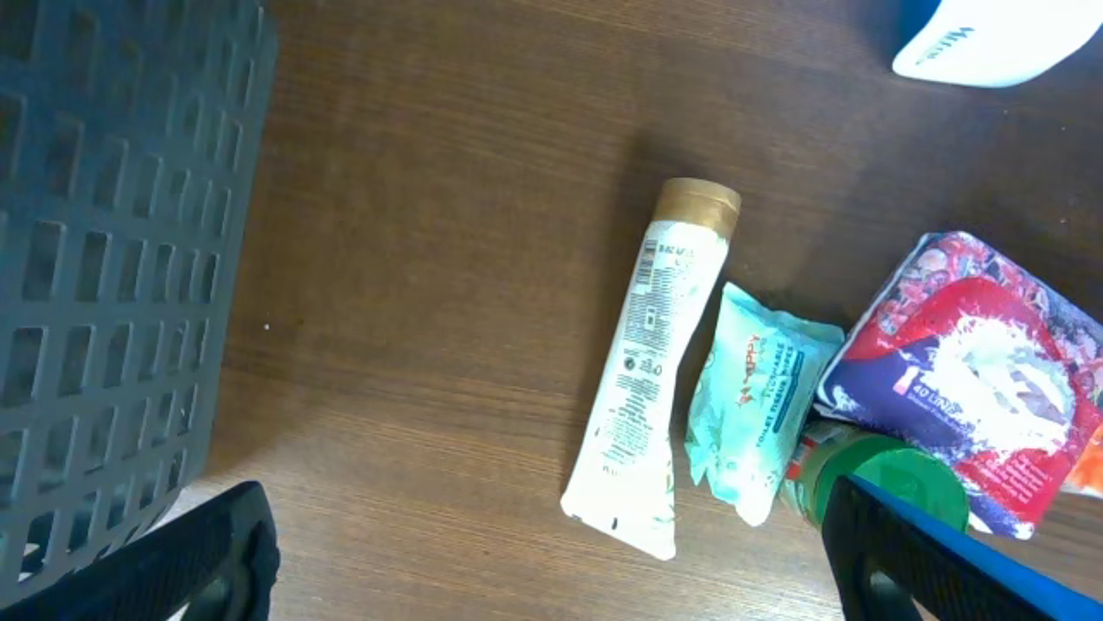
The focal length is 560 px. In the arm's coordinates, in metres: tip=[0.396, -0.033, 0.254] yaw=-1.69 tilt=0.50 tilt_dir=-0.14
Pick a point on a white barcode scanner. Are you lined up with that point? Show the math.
White barcode scanner: at (990, 43)
Spot straight below the gripper: (545, 381)
Gap right in the picture ≈ 0.255 m
Gap up in the picture ≈ 0.200 m
Picture right, in the arm's axes = (cos(yaw), sin(yaw)) = (cos(-1.69), sin(-1.69)) = (-0.119, -0.993)
Picture up, in the arm's axes = (-sin(yaw), cos(yaw)) = (0.993, -0.119)
Move = gap right × picture right + gap up × picture up = 0.255 × (-0.119, -0.993) + 0.200 × (0.993, -0.119) = (0.168, -0.277) m
New position = tip + move = (0.396, -0.033) + (0.168, -0.277) = (0.564, -0.310) m
Length of the move = √(0.168² + (-0.277)²) = 0.324 m
Lined up (within 0.02 m)? 0.324 ≥ 0.02, so no
